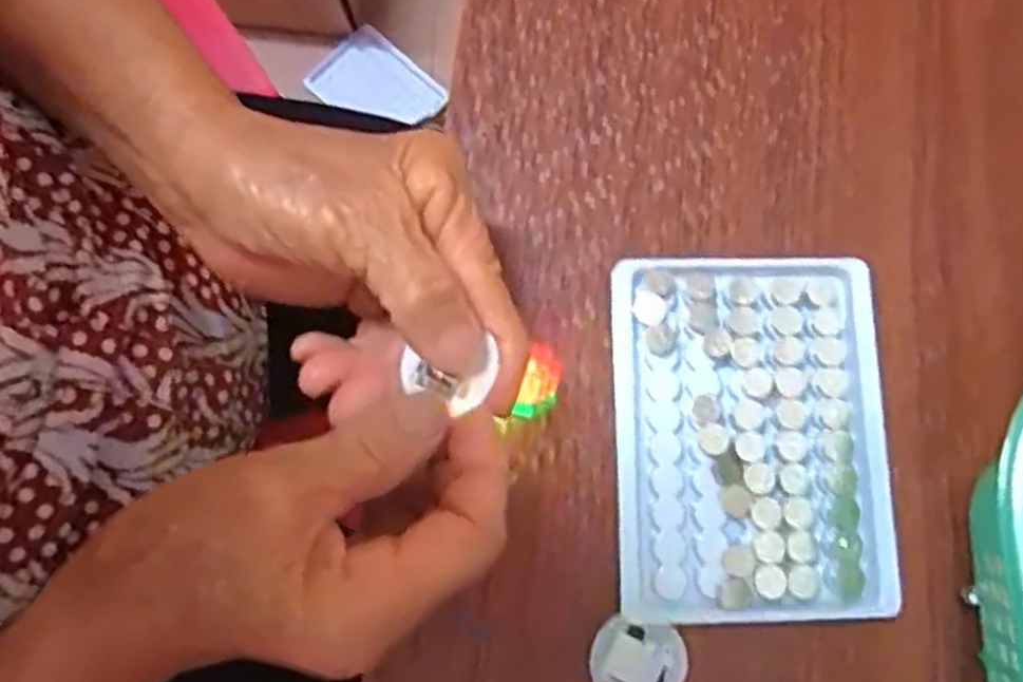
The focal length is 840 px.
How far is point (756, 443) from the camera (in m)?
0.30
